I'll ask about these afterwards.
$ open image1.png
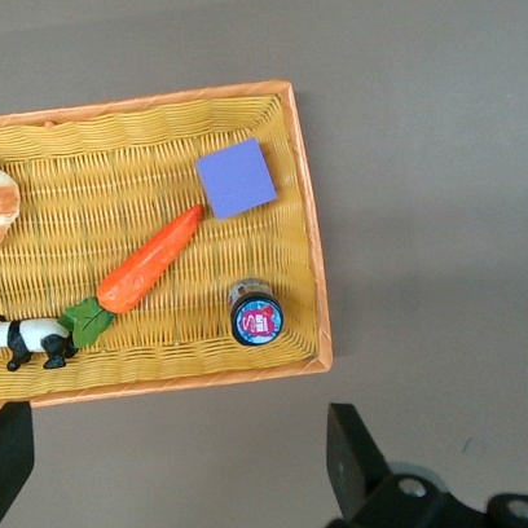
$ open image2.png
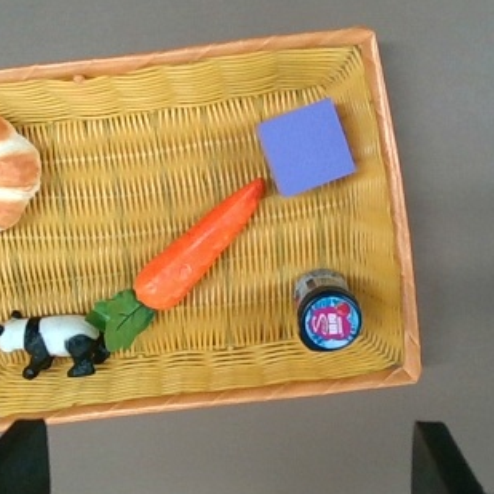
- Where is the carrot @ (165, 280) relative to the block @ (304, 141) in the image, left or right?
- Left.
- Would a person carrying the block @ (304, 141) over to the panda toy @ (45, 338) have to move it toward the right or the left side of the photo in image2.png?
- Left.
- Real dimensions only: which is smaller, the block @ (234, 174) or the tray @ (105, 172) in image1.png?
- The block.
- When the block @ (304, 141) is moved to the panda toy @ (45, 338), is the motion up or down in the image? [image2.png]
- Down.
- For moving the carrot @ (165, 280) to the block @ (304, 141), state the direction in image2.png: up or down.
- Up.
